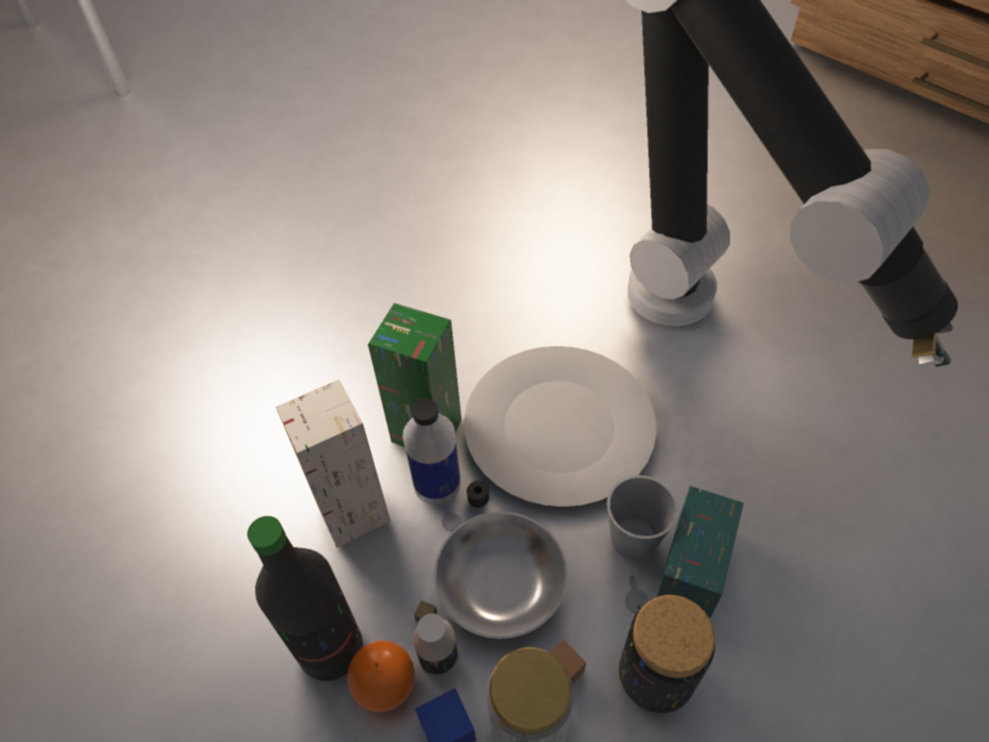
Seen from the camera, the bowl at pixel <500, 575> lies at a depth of 98 cm.
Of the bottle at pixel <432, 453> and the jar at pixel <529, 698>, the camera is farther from the bottle.
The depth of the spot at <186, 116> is 156 cm.
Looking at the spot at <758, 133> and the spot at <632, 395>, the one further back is the spot at <632, 395>.
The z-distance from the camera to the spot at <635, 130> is 150 cm.
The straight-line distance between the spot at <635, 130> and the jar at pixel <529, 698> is 108 cm.
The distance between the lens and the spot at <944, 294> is 90 cm.
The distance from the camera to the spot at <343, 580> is 99 cm.
